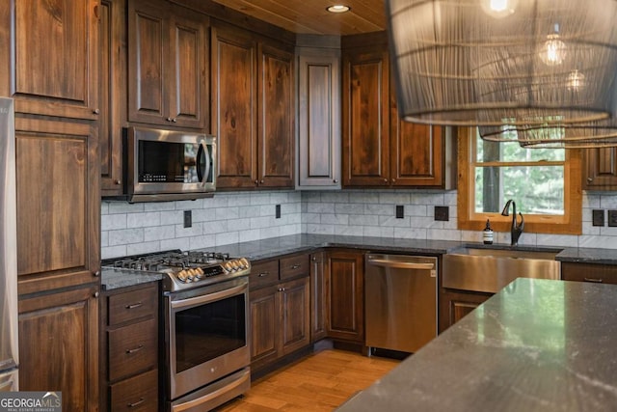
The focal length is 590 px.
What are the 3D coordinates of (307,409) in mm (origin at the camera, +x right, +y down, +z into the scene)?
(-9, 1219, 3551)

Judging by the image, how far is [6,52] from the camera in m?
2.23

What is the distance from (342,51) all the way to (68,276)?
3.05 metres

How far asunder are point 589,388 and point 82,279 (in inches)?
79.2

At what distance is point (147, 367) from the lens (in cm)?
304

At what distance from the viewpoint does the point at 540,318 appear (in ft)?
6.94

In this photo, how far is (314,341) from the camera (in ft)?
15.0

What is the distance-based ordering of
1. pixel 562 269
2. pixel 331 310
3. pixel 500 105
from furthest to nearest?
pixel 331 310, pixel 562 269, pixel 500 105

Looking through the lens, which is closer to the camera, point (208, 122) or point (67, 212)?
point (67, 212)

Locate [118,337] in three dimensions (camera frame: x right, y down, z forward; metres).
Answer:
(-0.92, 0.63, 2.86)

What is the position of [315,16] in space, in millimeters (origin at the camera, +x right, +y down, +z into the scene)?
(52, -1350, 4234)

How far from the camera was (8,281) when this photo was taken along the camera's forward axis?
7.14 ft

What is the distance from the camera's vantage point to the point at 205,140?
367 centimetres

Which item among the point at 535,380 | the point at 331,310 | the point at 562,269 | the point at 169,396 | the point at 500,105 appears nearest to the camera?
the point at 500,105

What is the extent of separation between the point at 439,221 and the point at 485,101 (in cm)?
397

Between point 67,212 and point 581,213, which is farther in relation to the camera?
point 581,213

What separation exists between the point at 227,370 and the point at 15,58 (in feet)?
6.87

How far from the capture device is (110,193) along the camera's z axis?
123 inches

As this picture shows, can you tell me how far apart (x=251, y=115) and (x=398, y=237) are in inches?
65.7

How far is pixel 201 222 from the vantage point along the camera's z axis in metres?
4.25

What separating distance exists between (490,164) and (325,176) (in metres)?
1.30

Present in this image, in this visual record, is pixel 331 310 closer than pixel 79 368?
No

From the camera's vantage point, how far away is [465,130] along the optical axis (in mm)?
4699
